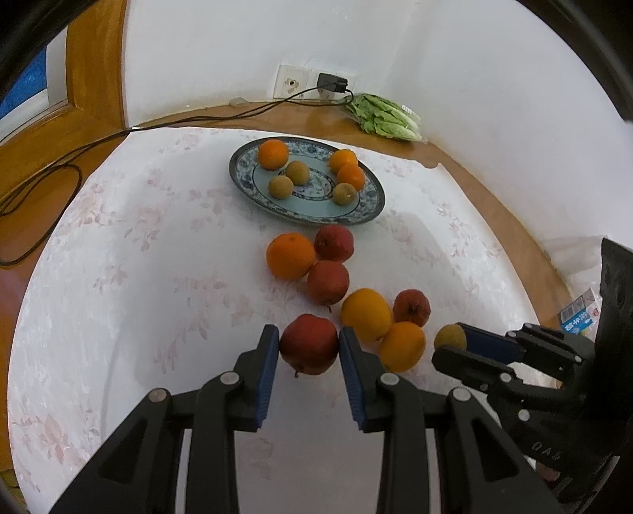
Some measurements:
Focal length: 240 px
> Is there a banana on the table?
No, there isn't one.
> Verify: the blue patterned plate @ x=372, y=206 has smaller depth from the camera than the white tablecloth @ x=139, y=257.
No
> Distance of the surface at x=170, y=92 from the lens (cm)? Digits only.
30.3
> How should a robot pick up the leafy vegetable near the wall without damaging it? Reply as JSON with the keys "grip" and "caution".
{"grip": "Close gently around the firm, pale base", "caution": "Avoid squeezing or tearing the leaves and keep clear of the nearby cable"}
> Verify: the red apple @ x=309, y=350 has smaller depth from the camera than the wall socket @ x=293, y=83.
Yes
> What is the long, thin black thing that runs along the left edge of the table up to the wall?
It is an electrical cable.
